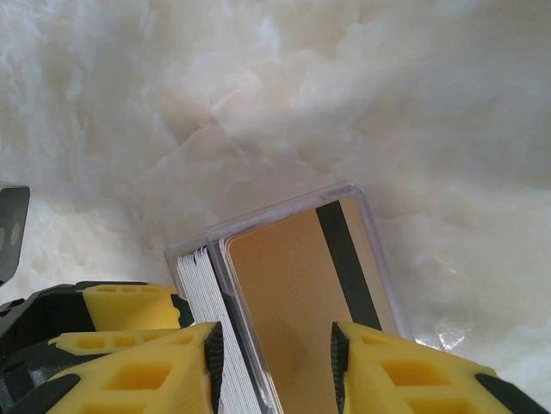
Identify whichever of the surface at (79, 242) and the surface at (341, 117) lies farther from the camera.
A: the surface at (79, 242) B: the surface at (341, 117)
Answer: A
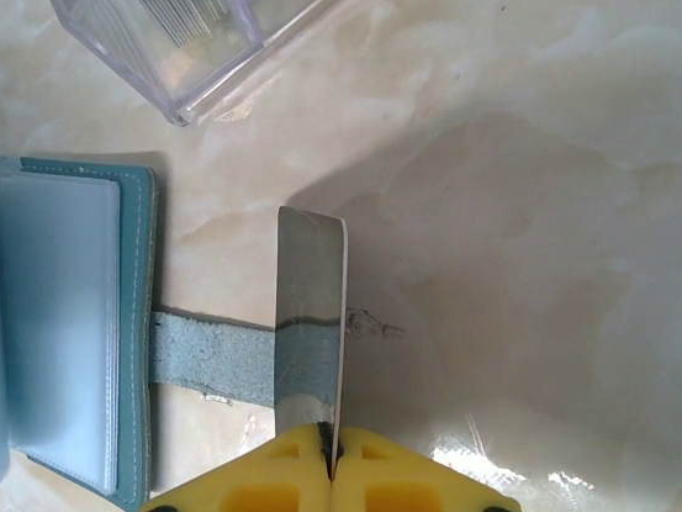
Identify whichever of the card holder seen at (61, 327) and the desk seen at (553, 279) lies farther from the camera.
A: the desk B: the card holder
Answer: B
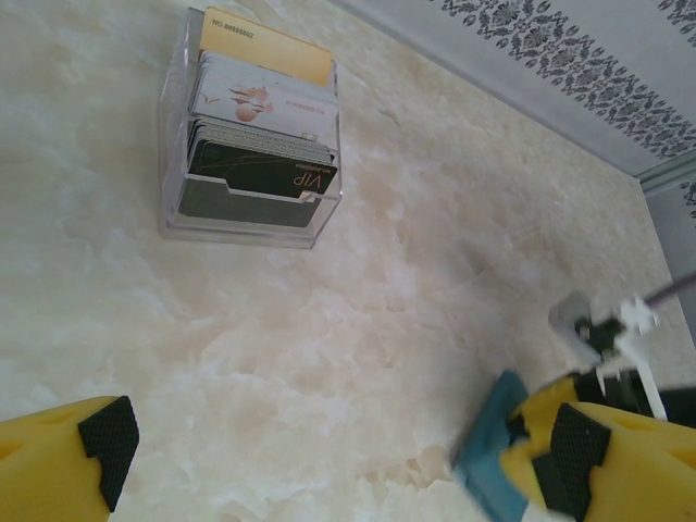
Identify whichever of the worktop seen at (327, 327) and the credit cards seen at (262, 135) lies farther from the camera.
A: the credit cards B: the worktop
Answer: B
